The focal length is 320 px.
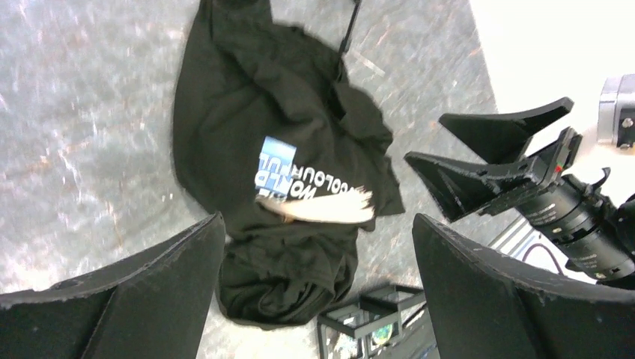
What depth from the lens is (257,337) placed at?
0.355m

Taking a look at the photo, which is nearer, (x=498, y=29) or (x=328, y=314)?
(x=328, y=314)

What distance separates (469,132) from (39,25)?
1.374 feet

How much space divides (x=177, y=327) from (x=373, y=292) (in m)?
0.385

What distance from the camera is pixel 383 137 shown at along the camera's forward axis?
45.0 cm

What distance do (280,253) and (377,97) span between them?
290mm

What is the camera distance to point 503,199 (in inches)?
10.36

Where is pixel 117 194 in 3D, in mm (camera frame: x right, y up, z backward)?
(-186, -13, -292)

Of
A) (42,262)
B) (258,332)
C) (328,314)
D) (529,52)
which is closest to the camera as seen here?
(42,262)

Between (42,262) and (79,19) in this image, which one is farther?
(79,19)

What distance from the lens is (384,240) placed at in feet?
1.577

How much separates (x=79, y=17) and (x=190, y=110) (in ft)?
0.393

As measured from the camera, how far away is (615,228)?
0.266m

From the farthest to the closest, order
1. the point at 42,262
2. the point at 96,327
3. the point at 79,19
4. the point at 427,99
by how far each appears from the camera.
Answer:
the point at 427,99, the point at 79,19, the point at 42,262, the point at 96,327

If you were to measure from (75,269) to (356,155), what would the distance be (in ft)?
0.980

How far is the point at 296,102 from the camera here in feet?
1.111

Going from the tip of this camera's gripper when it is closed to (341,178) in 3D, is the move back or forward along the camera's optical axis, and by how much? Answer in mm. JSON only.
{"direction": "forward", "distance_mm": 187}

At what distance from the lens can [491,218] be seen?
66.7 cm

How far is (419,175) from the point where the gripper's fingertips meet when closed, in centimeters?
20.3

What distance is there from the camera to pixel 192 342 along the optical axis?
4.37 inches

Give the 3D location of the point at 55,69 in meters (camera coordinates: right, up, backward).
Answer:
(-0.229, 0.096, -0.275)

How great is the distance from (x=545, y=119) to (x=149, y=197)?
38.4 centimetres

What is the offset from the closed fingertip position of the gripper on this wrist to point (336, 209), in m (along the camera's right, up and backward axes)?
(0.017, -0.011, -0.193)

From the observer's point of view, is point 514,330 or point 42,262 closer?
point 514,330

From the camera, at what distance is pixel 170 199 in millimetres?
317

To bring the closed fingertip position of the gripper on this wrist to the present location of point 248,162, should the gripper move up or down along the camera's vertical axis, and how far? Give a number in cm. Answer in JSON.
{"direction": "up", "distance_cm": 3.5}

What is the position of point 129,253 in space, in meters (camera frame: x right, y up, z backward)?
(-0.176, -0.066, -0.293)
